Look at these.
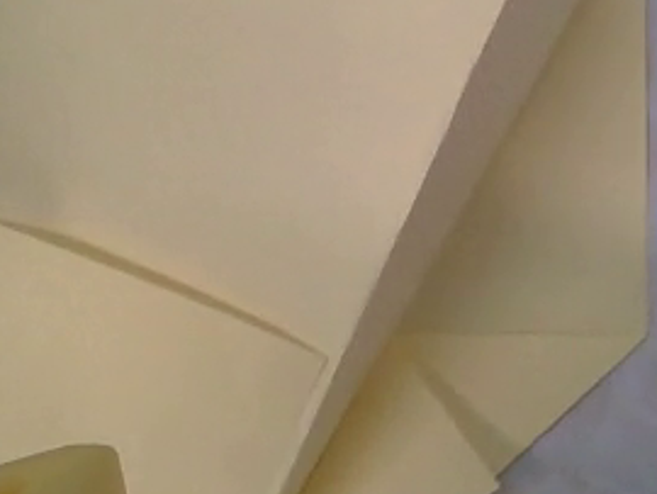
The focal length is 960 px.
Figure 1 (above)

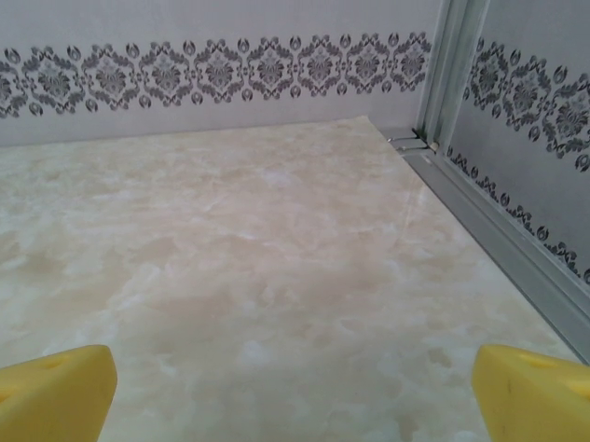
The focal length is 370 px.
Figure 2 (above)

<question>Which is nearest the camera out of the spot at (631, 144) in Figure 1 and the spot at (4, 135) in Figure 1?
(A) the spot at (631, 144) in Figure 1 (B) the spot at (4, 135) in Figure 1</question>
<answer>B</answer>
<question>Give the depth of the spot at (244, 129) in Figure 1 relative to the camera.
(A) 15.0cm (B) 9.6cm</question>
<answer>A</answer>
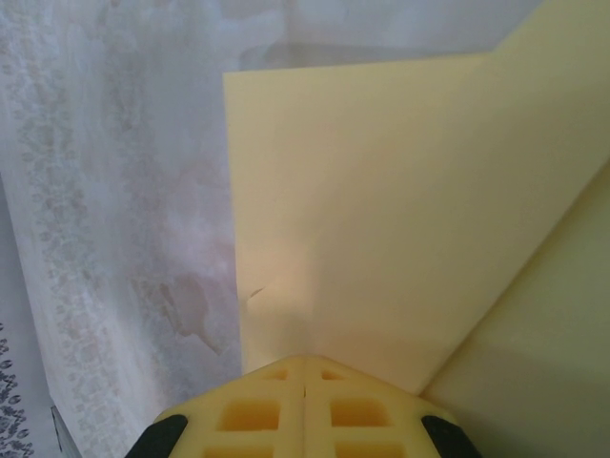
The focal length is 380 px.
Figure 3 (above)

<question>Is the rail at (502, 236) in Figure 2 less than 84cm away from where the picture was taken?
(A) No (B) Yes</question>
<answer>B</answer>
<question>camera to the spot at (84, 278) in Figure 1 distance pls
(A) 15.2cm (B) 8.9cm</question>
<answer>A</answer>
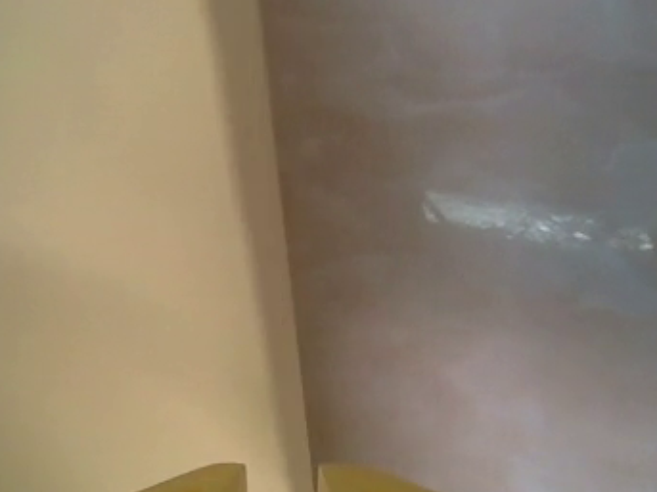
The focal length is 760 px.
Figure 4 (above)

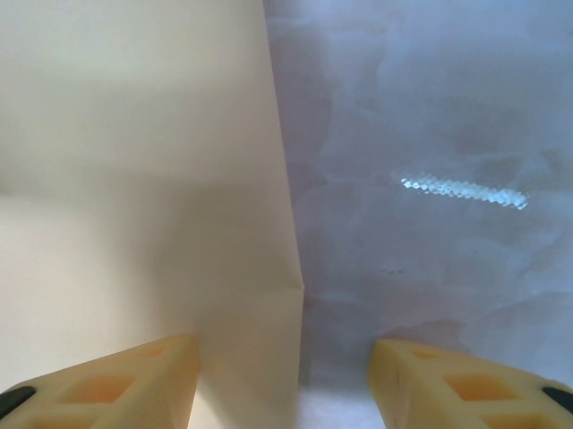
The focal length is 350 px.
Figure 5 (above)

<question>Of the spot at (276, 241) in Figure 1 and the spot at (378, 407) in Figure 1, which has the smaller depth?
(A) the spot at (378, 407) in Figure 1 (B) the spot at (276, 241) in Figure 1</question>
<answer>B</answer>
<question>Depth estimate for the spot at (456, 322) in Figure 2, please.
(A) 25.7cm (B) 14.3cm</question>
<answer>A</answer>
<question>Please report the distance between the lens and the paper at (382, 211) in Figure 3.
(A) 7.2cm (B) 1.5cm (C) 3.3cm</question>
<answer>A</answer>
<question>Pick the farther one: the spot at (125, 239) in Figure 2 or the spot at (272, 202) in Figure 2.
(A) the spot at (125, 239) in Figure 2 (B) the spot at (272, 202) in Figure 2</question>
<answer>B</answer>
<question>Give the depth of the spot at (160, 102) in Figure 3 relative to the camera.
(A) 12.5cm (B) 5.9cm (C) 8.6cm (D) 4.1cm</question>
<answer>A</answer>
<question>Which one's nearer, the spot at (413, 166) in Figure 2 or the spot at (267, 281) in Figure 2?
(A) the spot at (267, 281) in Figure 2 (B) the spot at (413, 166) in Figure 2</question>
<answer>A</answer>
